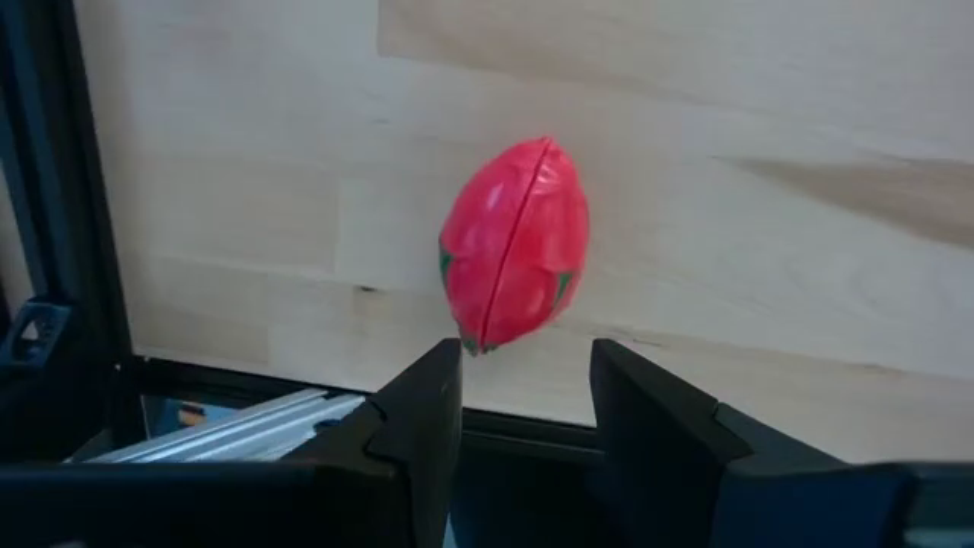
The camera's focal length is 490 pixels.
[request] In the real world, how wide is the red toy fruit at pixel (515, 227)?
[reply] 5.0 centimeters.
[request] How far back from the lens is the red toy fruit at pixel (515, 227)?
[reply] 14.4 centimeters.
